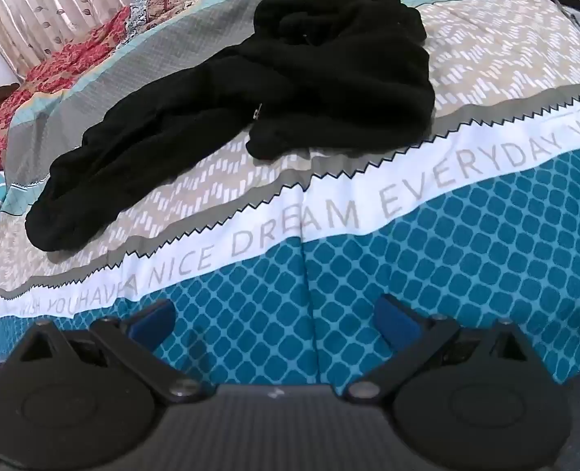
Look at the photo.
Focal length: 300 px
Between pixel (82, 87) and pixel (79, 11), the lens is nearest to pixel (82, 87).
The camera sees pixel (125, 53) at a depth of 0.554 metres.
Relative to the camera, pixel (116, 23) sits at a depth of 0.751 metres.
